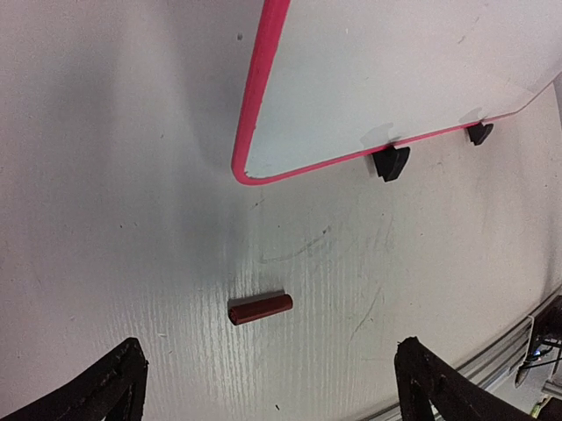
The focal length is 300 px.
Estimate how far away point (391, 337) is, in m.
0.239
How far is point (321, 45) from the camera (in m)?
0.086
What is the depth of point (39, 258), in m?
0.143
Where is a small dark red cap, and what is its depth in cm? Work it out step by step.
Location: (261, 309)
Endpoints: (229, 317), (291, 299)
Size in pixels = sqrt((291 - 229)^2 + (317 - 299)^2) = 65 px
Actual size ≈ 4.4 cm
Depth = focal length * actual size / size in pixels = 300 * 4.4 / 65 = 20.3 cm
